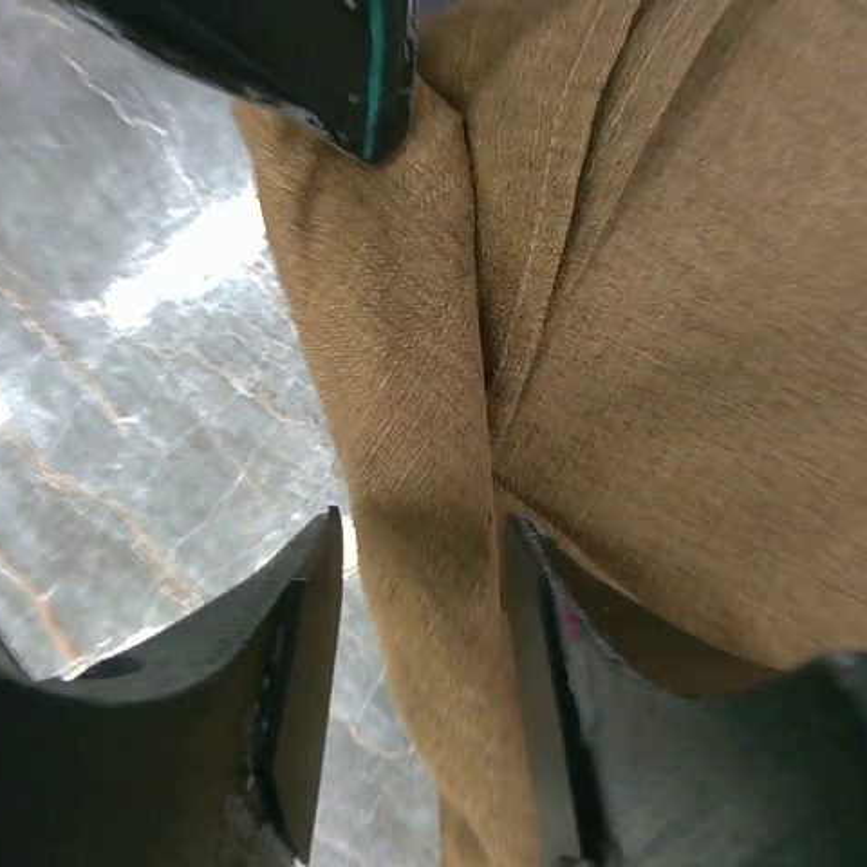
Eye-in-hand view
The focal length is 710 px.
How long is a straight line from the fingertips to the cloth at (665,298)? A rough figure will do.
84 millimetres

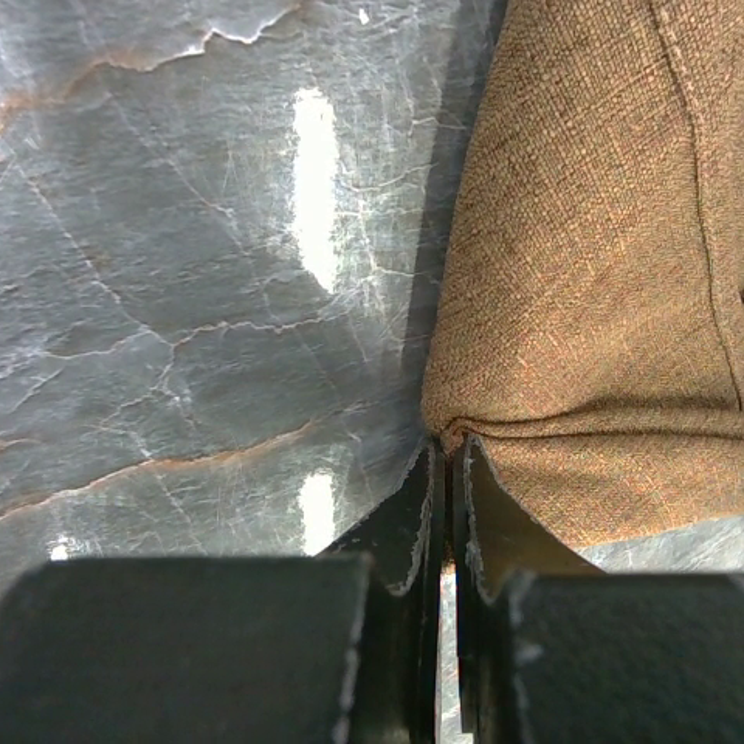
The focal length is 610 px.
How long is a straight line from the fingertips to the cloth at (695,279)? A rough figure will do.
80 millimetres

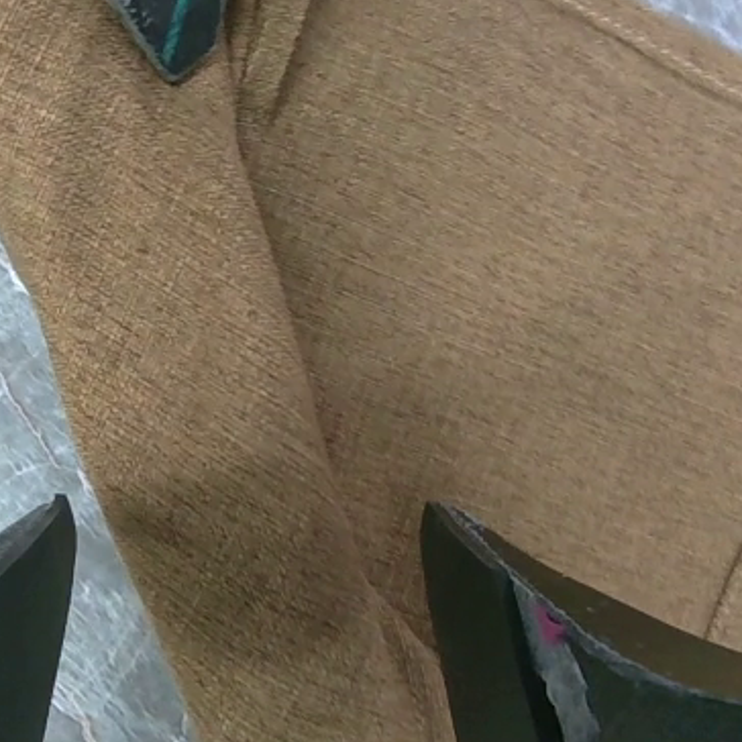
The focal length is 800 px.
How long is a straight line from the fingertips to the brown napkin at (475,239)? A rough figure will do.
90 millimetres

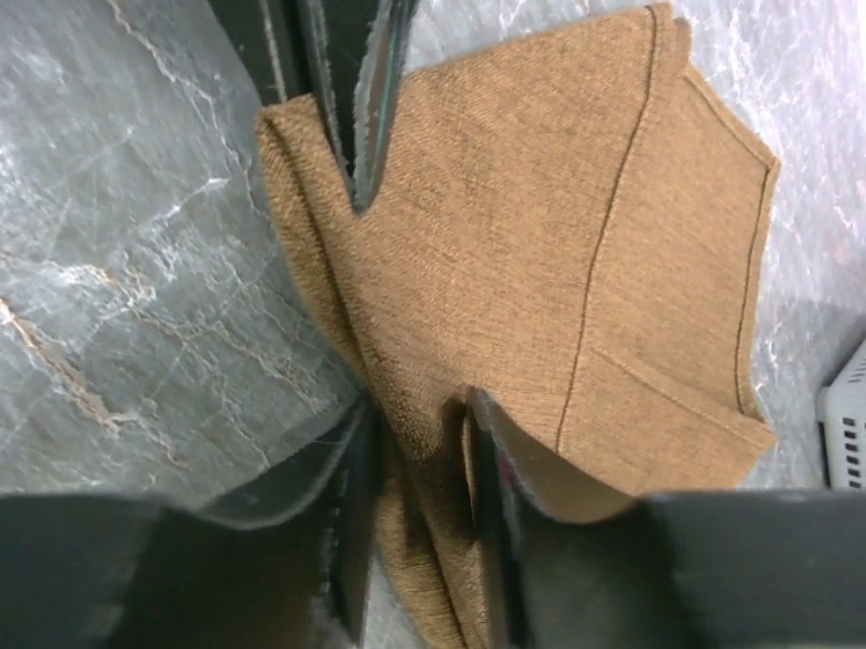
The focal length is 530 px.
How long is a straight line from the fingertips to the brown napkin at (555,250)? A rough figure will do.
83 millimetres

